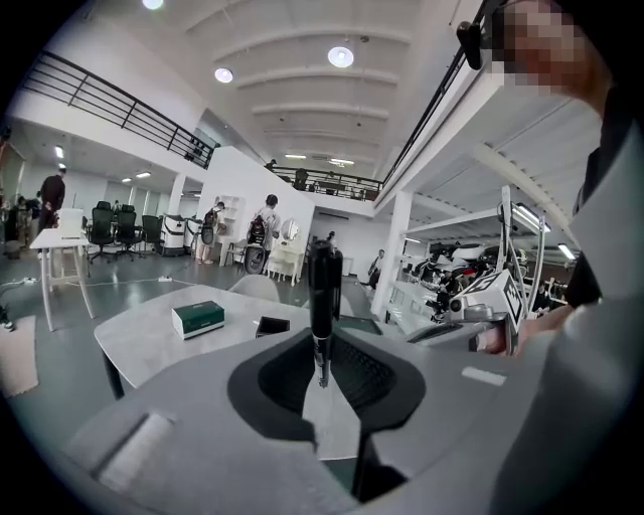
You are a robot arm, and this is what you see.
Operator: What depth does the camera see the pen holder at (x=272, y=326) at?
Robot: About 0.438 m
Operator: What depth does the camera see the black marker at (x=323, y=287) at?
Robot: About 0.078 m
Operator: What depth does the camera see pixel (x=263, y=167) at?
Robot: About 3.900 m
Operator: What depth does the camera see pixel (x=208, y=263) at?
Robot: About 3.535 m
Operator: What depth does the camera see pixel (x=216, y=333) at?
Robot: About 0.440 m
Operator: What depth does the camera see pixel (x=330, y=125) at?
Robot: About 5.261 m
